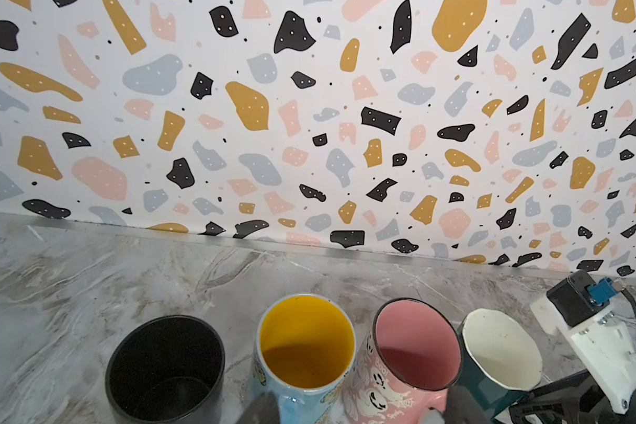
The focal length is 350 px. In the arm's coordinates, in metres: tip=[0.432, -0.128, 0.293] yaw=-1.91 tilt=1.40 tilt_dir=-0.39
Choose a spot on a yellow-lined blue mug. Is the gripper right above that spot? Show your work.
Yellow-lined blue mug: at (305, 337)
Spot straight below the gripper: below the picture
Gap right in the picture ≈ 0.003 m
Gap up in the picture ≈ 0.165 m
Picture right, in the arm's axes = (cos(yaw), sin(yaw)) = (cos(-1.91), sin(-1.91)) = (-0.333, -0.943)
Picture up, in the arm's axes = (-sin(yaw), cos(yaw)) = (0.943, -0.333)
Move = gap right × picture right + gap up × picture up = 0.003 × (-0.333, -0.943) + 0.165 × (0.943, -0.333) = (0.155, -0.058) m
New position = tip + move = (0.432, -0.128) + (0.155, -0.058) = (0.587, -0.186) m
Length of the move = √(0.155² + (-0.058)²) = 0.165 m
Lined up (within 0.02 m)? 0.165 ≥ 0.02, so no
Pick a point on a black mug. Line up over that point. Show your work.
Black mug: at (166, 366)
Spot straight below the gripper: below the picture
Gap right in the picture ≈ -0.116 m
Gap up in the picture ≈ 0.137 m
Picture right, in the arm's axes = (cos(yaw), sin(yaw)) = (cos(-1.91), sin(-1.91)) = (-0.333, -0.943)
Picture up, in the arm's axes = (-sin(yaw), cos(yaw)) = (0.943, -0.333)
Move = gap right × picture right + gap up × picture up = -0.116 × (-0.333, -0.943) + 0.137 × (0.943, -0.333) = (0.168, 0.064) m
New position = tip + move = (0.432, -0.128) + (0.168, 0.064) = (0.600, -0.064) m
Length of the move = √(0.168² + 0.064²) = 0.180 m
Lined up to begin with (within 0.02 m)? 0.180 ≥ 0.02, so no
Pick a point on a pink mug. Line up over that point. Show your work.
Pink mug: at (406, 337)
Spot straight below the gripper: below the picture
Gap right in the picture ≈ 0.108 m
Gap up in the picture ≈ 0.177 m
Picture right, in the arm's axes = (cos(yaw), sin(yaw)) = (cos(-1.91), sin(-1.91)) = (-0.333, -0.943)
Picture up, in the arm's axes = (-sin(yaw), cos(yaw)) = (0.943, -0.333)
Move = gap right × picture right + gap up × picture up = 0.108 × (-0.333, -0.943) + 0.177 × (0.943, -0.333) = (0.131, -0.161) m
New position = tip + move = (0.432, -0.128) + (0.131, -0.161) = (0.563, -0.289) m
Length of the move = √(0.131² + (-0.161)²) = 0.208 m
Lined up to begin with (within 0.02 m)? 0.208 ≥ 0.02, so no
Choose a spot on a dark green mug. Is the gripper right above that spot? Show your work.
Dark green mug: at (507, 344)
Spot straight below the gripper: below the picture
Gap right in the picture ≈ 0.218 m
Gap up in the picture ≈ 0.178 m
Picture right, in the arm's axes = (cos(yaw), sin(yaw)) = (cos(-1.91), sin(-1.91)) = (-0.333, -0.943)
Picture up, in the arm's axes = (-sin(yaw), cos(yaw)) = (0.943, -0.333)
Move = gap right × picture right + gap up × picture up = 0.218 × (-0.333, -0.943) + 0.178 × (0.943, -0.333) = (0.095, -0.265) m
New position = tip + move = (0.432, -0.128) + (0.095, -0.265) = (0.527, -0.393) m
Length of the move = √(0.095² + (-0.265)²) = 0.282 m
Lined up (within 0.02 m)? 0.282 ≥ 0.02, so no
